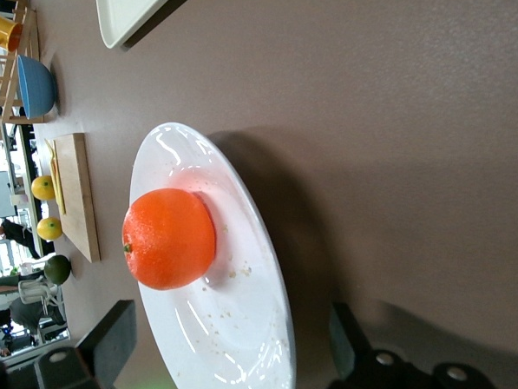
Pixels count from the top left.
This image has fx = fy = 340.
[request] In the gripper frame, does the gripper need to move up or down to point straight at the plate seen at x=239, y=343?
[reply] Move down.
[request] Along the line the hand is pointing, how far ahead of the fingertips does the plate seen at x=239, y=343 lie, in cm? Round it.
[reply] Close to 7 centimetres.
